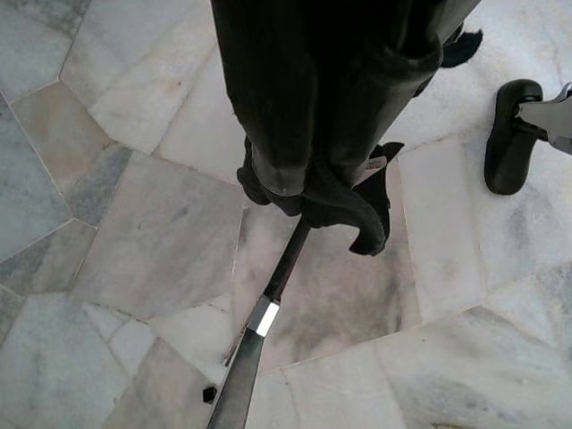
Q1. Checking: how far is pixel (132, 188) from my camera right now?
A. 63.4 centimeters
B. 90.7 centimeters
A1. A

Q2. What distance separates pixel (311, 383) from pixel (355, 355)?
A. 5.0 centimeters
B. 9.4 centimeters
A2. B

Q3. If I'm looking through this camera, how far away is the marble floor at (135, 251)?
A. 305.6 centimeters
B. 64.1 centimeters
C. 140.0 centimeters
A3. B

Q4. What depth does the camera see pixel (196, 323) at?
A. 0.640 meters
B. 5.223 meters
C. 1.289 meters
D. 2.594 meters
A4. A

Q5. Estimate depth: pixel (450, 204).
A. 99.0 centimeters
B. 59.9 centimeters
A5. B

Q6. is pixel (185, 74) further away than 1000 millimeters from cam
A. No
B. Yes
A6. A

